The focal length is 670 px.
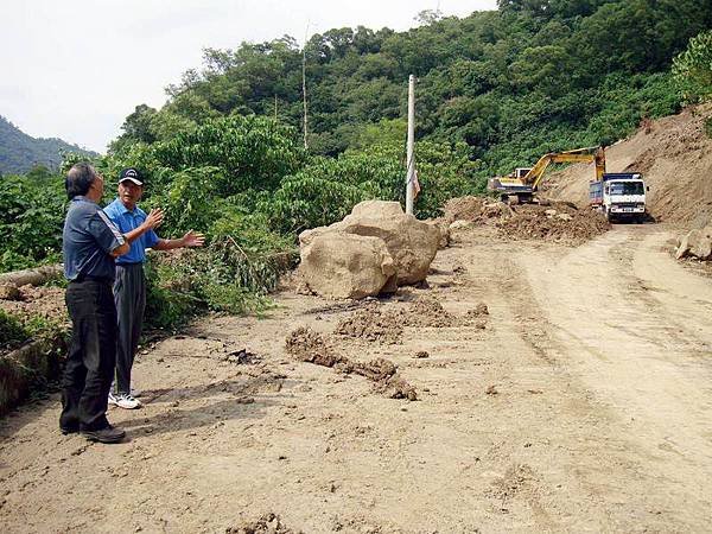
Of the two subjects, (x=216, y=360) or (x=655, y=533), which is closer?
(x=655, y=533)

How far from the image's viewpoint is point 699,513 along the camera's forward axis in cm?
384

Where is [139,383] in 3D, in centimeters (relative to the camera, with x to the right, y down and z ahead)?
(-200, 108, 618)

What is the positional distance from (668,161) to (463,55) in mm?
46098

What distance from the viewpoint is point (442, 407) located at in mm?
5691

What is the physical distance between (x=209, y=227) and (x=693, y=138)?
103 feet

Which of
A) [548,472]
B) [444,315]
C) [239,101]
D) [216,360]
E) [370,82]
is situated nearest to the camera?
[548,472]

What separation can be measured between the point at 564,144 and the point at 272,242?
4403cm

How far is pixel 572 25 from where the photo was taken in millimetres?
69125

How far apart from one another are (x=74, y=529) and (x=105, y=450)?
1062 mm

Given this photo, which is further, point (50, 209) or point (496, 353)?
point (50, 209)

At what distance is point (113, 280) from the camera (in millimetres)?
4844

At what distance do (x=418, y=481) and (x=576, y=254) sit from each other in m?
15.0

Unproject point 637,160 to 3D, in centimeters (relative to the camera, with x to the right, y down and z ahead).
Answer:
(1534, -578, 3638)

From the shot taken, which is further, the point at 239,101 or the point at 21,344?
the point at 239,101

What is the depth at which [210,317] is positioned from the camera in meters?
9.38

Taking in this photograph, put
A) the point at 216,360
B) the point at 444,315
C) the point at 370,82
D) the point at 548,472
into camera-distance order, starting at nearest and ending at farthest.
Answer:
the point at 548,472, the point at 216,360, the point at 444,315, the point at 370,82

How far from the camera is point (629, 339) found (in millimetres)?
8430

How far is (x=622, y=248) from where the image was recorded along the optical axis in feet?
63.7

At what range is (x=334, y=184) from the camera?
50.2ft

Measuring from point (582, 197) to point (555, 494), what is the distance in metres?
35.2

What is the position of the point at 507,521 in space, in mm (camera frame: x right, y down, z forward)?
(838, 1410, 3703)

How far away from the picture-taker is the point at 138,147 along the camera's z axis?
13.8 meters
